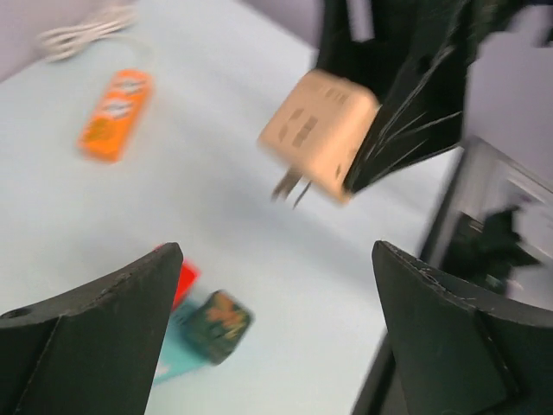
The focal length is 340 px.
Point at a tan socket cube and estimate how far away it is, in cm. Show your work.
Position in the image: (315, 133)
Endpoints: (301, 178), (333, 76)
Span in the image = √((333 - 301)² + (178 - 76)²) = 107 px
True span ≈ 6.5 cm
Distance = focal length · true span / span in the image = 340 · 6.5 / 107 = 20.7 cm
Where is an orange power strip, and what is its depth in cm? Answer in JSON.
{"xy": [102, 140], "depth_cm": 48.8}
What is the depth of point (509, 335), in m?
0.061
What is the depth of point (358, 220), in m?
0.576
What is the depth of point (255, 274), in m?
0.495
